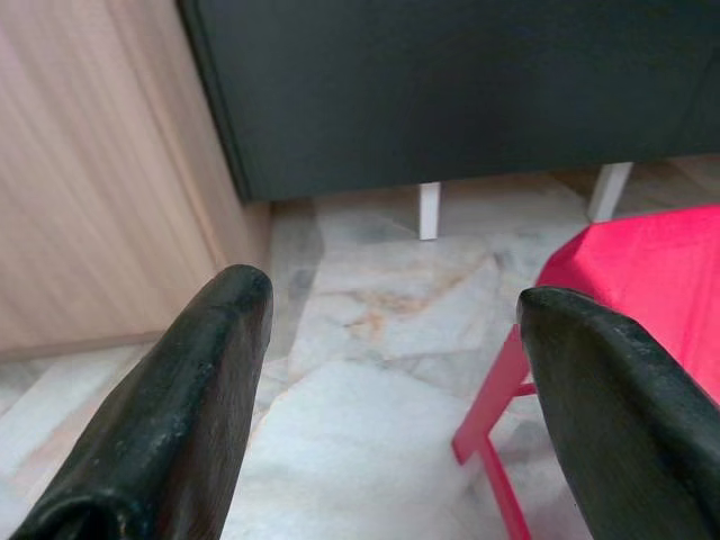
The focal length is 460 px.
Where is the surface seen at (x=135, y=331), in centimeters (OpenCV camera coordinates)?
(-38.0, 10.7, 77.2)

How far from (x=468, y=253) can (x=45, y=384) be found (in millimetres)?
852

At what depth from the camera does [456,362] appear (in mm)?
802

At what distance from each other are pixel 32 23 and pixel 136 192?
0.659ft

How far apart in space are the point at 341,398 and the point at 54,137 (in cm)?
54.2

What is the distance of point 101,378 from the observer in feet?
2.697

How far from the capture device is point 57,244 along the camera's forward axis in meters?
0.627

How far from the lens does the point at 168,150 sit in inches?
21.40

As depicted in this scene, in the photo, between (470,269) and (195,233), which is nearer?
(195,233)

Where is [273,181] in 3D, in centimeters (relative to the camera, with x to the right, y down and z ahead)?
(-15.0, -14.9, 79.3)

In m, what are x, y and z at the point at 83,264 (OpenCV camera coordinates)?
(-0.398, -0.004, 0.656)

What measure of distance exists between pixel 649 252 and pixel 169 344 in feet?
1.221

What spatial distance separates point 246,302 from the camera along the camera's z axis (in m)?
0.085

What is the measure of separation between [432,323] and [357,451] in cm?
28.0

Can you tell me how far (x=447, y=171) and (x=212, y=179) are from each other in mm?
397

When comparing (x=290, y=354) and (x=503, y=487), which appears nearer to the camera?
(x=503, y=487)

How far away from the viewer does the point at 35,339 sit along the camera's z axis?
76.5 cm

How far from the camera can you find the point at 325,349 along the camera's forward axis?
2.751ft

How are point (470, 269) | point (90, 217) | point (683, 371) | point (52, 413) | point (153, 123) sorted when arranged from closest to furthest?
point (683, 371)
point (153, 123)
point (90, 217)
point (52, 413)
point (470, 269)

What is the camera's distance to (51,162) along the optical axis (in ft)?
1.773

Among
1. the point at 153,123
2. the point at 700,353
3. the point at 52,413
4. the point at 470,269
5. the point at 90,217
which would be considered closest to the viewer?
the point at 700,353

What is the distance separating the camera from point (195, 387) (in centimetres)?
6.1

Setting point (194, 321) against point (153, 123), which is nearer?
point (194, 321)
